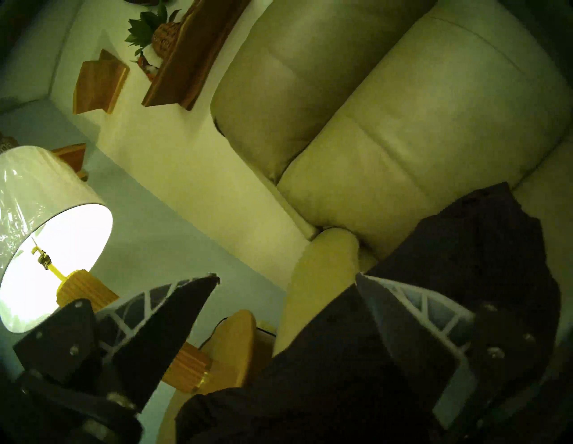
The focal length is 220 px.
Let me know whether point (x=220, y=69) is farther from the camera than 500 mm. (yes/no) yes
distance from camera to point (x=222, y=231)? 132.0 cm
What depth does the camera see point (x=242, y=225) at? 127.0 cm
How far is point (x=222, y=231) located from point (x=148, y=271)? 46.7 cm
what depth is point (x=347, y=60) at 40.0 cm
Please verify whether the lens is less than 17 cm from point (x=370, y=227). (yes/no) no
